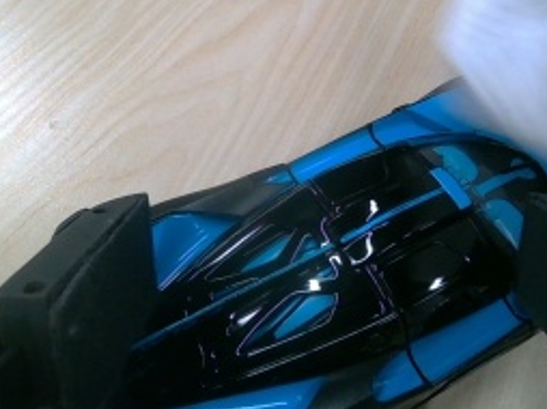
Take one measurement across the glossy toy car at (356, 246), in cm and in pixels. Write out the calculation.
Real span ≈ 6.2 cm
Opposite edges: (316, 151), (421, 401)
Apparent span = sqrt((421 - 316)^2 + (401 - 151)^2) = 271 px
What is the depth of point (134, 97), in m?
0.166
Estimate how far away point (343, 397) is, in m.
0.089
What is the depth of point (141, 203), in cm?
8.8
